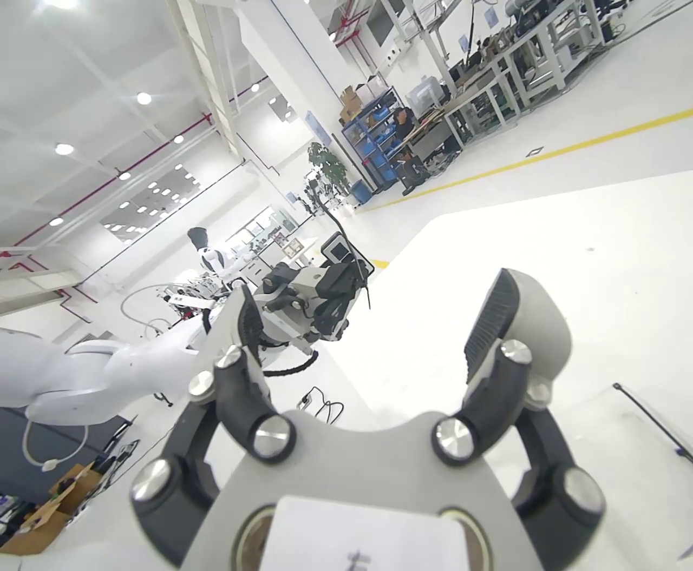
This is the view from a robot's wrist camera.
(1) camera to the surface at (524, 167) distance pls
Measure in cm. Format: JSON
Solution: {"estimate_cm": 218.8}
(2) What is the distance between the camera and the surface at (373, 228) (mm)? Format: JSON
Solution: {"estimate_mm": 3833}
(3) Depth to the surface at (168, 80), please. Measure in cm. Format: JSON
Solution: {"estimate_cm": 514.3}
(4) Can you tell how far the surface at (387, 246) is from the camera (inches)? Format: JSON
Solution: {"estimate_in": 117.3}
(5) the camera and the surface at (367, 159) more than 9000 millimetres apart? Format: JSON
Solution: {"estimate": false}
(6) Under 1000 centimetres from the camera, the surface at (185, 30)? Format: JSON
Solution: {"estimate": true}
